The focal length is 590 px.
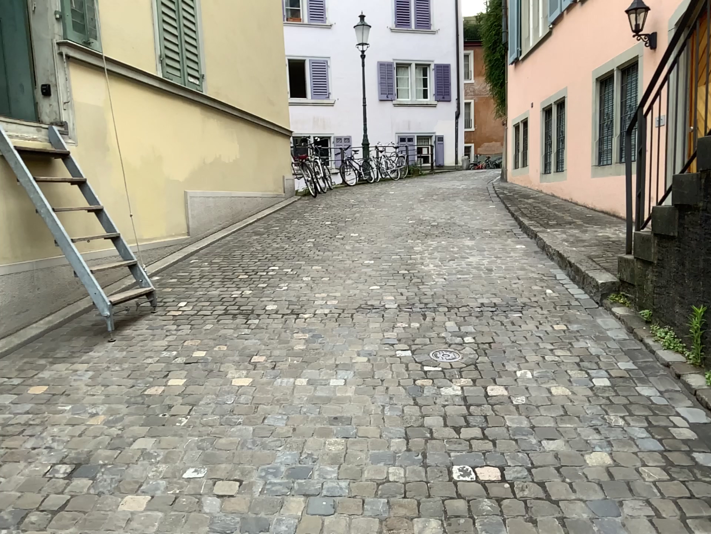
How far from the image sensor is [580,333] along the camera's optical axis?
3760 mm

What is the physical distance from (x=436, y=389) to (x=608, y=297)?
6.29 feet

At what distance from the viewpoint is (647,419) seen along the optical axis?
2717 millimetres

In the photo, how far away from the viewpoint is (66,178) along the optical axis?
4.25 metres

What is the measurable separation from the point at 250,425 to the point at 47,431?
93 cm

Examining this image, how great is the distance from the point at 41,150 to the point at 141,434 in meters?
2.61

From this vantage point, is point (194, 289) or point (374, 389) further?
point (194, 289)

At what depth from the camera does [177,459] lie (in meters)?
2.49

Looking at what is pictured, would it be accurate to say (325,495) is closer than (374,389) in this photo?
Yes

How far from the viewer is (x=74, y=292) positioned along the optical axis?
4.36m

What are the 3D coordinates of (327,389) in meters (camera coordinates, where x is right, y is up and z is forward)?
(-0.11, -0.64, 3.09)

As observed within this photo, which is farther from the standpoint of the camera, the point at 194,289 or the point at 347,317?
the point at 194,289

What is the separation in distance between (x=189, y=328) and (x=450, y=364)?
1.83 m

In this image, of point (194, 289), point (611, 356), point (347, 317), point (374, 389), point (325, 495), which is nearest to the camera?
point (325, 495)

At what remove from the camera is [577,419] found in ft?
8.98

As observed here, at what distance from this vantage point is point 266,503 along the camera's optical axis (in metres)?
2.19

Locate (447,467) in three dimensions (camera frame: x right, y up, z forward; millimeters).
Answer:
(398, -814, 2393)

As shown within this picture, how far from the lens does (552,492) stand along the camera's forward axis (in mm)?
2223

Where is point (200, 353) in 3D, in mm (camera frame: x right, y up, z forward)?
(-921, -528, 3615)

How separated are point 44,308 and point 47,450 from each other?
1921 mm

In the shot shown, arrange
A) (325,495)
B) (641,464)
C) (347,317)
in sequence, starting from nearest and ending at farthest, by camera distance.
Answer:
(325,495) → (641,464) → (347,317)

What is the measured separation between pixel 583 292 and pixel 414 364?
6.28ft

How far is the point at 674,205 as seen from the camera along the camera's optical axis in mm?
3215
